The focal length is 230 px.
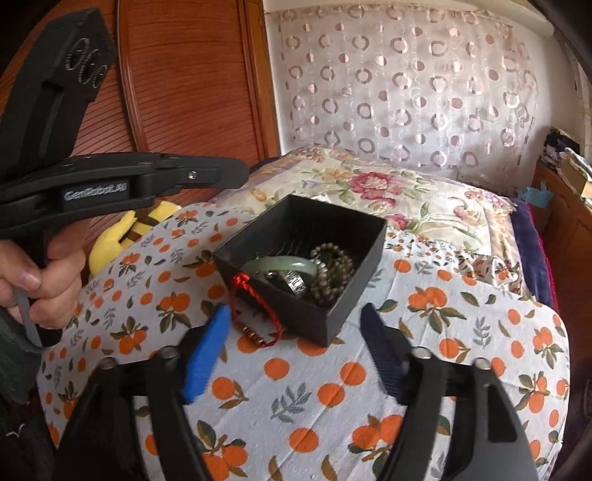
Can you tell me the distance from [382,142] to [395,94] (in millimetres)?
460

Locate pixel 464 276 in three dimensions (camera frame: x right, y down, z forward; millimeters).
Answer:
(197, 31, 210)

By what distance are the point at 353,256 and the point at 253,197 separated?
2.313ft

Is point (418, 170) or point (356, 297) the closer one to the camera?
point (356, 297)

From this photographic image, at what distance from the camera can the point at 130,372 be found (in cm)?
6.1

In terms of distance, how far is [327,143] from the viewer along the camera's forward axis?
1986 millimetres

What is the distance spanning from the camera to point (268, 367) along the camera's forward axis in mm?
173

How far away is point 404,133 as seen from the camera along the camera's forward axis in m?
1.556

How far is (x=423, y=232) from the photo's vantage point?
2.281ft

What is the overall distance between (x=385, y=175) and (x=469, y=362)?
107.6cm

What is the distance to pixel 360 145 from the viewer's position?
183.9cm

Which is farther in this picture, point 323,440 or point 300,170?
point 300,170

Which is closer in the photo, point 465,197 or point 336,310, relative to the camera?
point 336,310

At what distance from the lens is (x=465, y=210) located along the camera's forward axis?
30.53 inches

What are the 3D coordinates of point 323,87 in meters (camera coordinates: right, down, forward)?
(0.256, -1.442, 1.636)

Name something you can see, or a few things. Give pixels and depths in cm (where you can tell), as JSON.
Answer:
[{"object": "orange-print cloth", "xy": [281, 403], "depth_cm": 14.7}, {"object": "green jade bangle", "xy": [281, 263]}, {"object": "red cord bracelet", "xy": [255, 325]}, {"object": "silver band", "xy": [291, 283]}, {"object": "black open box", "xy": [345, 310]}]

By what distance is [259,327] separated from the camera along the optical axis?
0.670ft

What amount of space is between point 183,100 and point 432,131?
175.6cm
